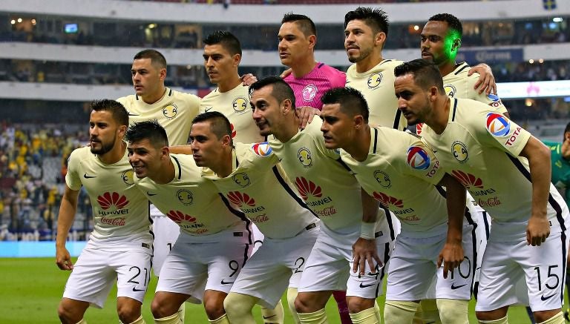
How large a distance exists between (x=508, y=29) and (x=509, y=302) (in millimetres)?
38519

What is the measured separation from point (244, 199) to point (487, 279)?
1955 millimetres

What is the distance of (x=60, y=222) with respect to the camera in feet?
23.9

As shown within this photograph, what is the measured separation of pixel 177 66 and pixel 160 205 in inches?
1337

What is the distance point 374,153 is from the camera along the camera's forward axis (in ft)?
18.5

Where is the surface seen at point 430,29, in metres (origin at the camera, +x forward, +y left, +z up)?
(6.34, -1.13, 1.03)

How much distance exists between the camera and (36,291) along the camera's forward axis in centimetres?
1463

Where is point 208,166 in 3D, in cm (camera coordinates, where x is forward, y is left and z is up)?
(626, 58, -3)

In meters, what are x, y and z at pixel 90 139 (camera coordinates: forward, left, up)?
(6.85, 1.63, 0.19)

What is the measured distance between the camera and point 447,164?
545 cm

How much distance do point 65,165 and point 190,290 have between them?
83.6 feet

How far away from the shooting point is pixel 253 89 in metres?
6.20

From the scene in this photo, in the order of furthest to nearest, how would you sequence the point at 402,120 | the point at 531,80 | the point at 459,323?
1. the point at 531,80
2. the point at 402,120
3. the point at 459,323

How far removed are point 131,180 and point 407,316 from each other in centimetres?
261

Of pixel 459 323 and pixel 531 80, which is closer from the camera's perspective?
pixel 459 323

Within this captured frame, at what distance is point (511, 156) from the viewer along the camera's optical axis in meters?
5.36

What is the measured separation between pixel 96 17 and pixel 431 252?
36098mm

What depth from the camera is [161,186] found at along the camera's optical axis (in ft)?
21.5

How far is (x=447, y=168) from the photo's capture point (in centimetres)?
548

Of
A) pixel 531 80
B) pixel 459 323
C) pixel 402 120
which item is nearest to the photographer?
pixel 459 323

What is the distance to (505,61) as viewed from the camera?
132ft

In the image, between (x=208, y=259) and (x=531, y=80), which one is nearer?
(x=208, y=259)
